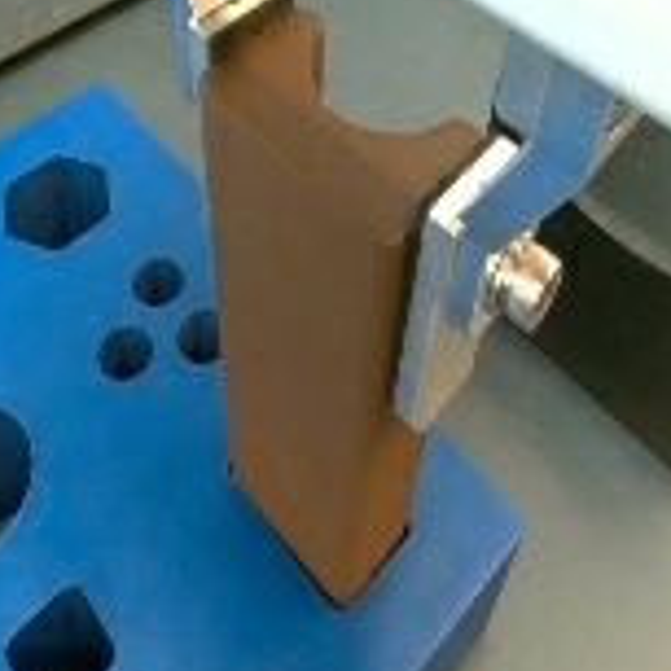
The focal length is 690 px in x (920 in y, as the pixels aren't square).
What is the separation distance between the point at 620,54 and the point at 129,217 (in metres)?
0.22

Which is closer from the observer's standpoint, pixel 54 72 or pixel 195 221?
pixel 195 221

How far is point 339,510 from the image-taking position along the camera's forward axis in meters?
0.16

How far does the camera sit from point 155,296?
0.26 metres

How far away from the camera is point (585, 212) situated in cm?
26.5

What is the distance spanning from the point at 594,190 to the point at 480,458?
133 mm

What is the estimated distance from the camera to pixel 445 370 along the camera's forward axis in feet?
0.45

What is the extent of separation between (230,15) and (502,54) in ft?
1.04

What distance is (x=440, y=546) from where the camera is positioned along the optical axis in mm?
200

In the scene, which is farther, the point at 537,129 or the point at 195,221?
the point at 195,221

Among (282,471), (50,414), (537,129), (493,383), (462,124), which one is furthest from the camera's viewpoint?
(493,383)

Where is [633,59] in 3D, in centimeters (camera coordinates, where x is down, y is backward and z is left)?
(-2.1, -7.5, -3.1)

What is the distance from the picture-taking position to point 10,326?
0.766 feet

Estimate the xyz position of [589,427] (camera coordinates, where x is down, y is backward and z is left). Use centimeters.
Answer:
(2.9, -28.8, -10.4)

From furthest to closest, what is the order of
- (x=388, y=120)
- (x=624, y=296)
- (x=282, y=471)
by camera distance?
(x=388, y=120) > (x=624, y=296) > (x=282, y=471)

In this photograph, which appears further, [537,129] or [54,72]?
[54,72]

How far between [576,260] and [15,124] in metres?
0.29

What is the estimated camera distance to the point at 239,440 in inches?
7.35

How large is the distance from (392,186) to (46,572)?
0.13 metres

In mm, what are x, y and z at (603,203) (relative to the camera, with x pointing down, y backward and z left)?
(-47, -347, -129)

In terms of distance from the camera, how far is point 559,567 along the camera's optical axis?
10.01 inches

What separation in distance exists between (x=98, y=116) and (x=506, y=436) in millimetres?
200

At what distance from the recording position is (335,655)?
0.18m
